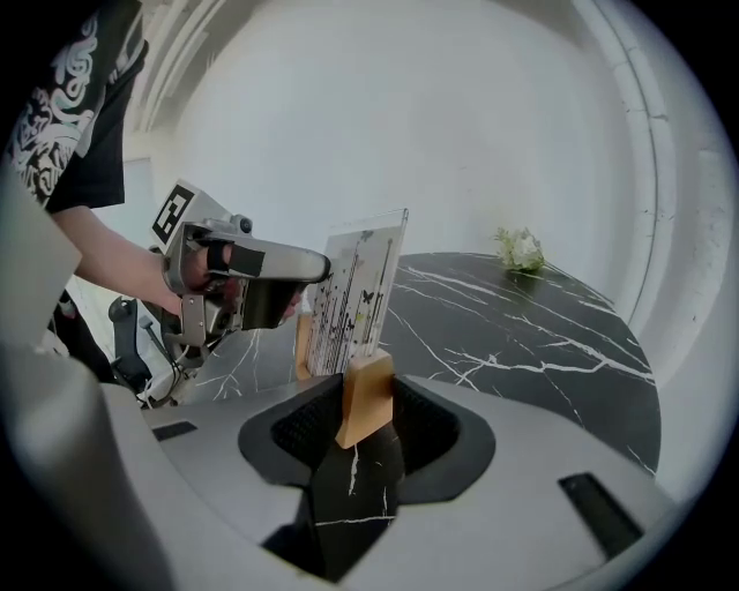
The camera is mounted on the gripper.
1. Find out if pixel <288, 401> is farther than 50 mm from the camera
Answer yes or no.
yes
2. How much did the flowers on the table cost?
Can't tell from the photo
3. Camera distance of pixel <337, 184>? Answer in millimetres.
631 mm
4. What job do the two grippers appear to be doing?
Handling a clear panel and its wooden supports
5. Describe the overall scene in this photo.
A fisheye view shows a round black table with white marble-like veins in a pale room. A person in a dark patterned top works a hand-worn gripper device beside a clear, decorated panel with wooden supports, while the camera's own gripper is at a wooden block in the foreground. A small bunch of pale flowers and greenery sits toward the back of the table.
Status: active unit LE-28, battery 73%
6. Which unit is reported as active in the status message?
LE-28
